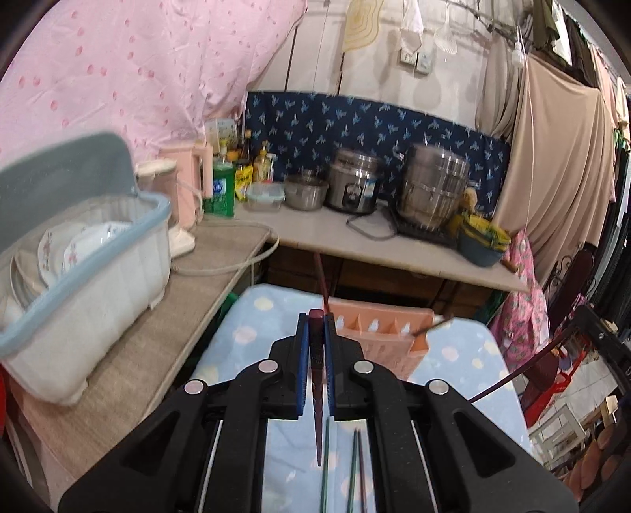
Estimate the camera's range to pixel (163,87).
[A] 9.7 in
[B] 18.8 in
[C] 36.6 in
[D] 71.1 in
[B] 18.8 in

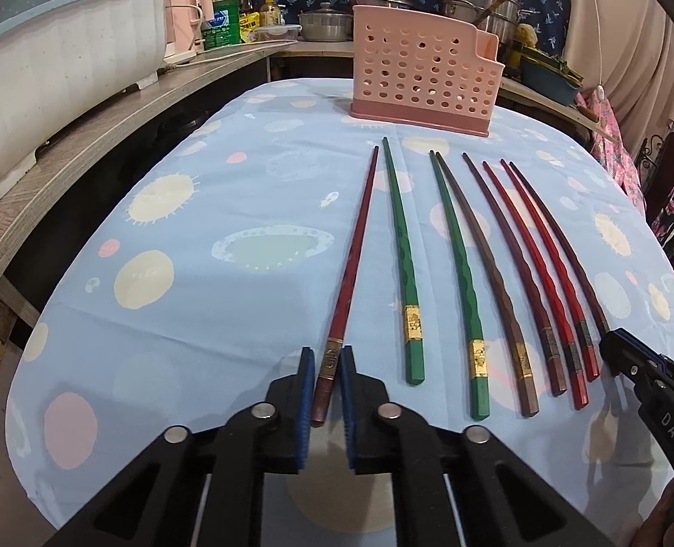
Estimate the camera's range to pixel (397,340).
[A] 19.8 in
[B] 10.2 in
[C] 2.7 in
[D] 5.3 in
[D] 5.3 in

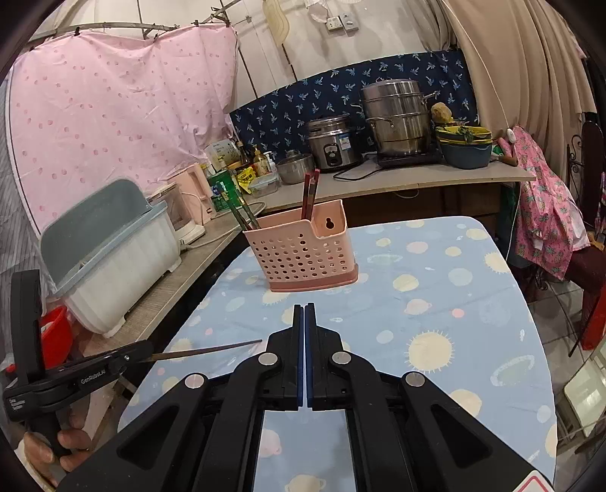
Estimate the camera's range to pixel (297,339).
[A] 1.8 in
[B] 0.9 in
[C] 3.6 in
[C] 3.6 in

